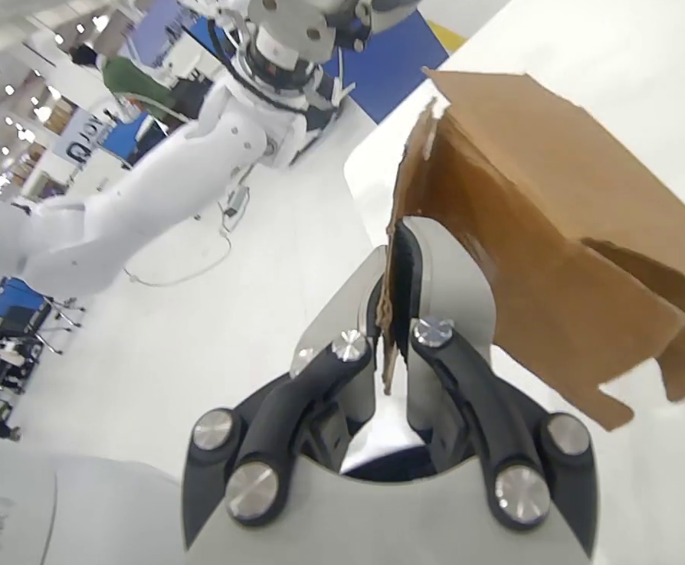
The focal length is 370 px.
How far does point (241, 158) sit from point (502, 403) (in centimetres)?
38.3

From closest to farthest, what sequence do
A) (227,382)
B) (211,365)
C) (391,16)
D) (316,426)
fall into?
(316,426) → (391,16) → (227,382) → (211,365)

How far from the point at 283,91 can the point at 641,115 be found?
356 mm

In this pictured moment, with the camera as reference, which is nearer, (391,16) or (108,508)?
(391,16)

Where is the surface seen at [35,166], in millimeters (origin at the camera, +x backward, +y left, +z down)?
(-5089, 4159, -1570)

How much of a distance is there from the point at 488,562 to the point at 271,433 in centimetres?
4.1

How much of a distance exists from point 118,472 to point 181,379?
1805 millimetres

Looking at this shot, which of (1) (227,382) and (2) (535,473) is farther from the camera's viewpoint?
(1) (227,382)

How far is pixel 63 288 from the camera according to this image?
48.3cm

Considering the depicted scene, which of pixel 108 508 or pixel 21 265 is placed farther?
pixel 21 265

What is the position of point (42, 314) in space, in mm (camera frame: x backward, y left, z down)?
(-4362, 3327, 352)

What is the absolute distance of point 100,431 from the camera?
249.8 centimetres

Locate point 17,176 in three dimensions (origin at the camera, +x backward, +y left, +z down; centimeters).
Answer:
(-521.4, 451.7, -146.5)

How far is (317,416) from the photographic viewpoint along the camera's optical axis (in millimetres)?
81

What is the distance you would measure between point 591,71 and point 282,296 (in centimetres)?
156.2

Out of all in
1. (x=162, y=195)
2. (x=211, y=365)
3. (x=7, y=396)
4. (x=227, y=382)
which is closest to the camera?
(x=162, y=195)

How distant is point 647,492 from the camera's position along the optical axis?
0.223 meters

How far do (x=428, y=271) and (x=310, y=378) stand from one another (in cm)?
4.2

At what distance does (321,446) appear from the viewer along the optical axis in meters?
0.083

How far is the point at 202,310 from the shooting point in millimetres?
2287

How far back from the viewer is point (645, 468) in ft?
0.749

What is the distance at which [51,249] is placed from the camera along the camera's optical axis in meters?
0.453

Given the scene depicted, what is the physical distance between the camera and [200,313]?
90.27 inches
